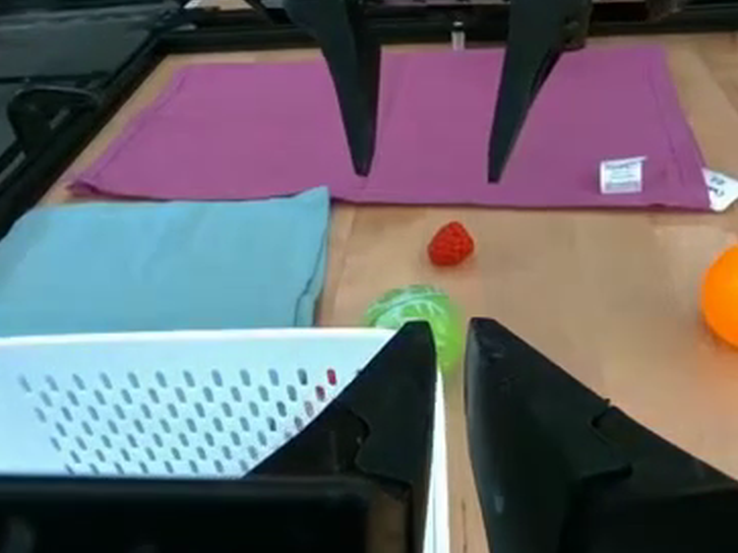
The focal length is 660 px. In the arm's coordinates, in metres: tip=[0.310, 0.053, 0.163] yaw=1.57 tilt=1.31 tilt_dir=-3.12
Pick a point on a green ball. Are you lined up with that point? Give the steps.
Green ball: at (413, 301)
Where the gripper would land if it went straight down: below the image
Error right in the image: about -0.010 m
Error up in the image: about 0.159 m
Image right, in the arm's axes = (cos(yaw), sin(yaw)) = (cos(1.57), sin(1.57)) = (0.001, 1.000)
Image up, in the arm's axes = (-sin(yaw), cos(yaw)) = (-1.000, 0.001)
Move = error right * image right + error up * image up = -0.010 * (0.001, 1.000) + 0.159 * (-1.000, 0.001) = (-0.159, -0.010) m
Target = tip + move = (0.310, 0.053) + (-0.159, -0.010) = (0.151, 0.043) m
Length of the move = sqrt((-0.159)^2 + (-0.010)^2) = 0.159 m
Lined up (within 0.02 m)? 0.159 >= 0.02, so no
